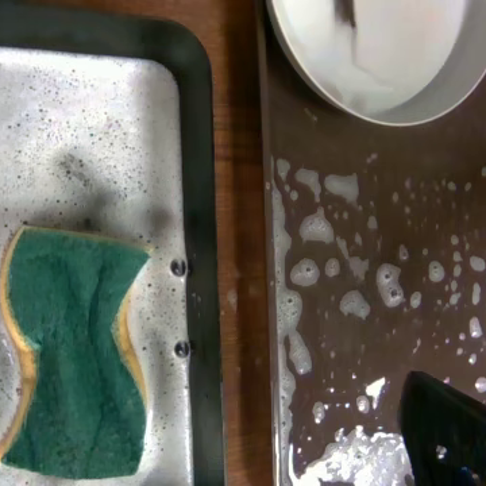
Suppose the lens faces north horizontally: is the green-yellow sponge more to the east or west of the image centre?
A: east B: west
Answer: B: west
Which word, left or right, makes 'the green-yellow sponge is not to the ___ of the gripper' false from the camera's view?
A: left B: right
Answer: A: left
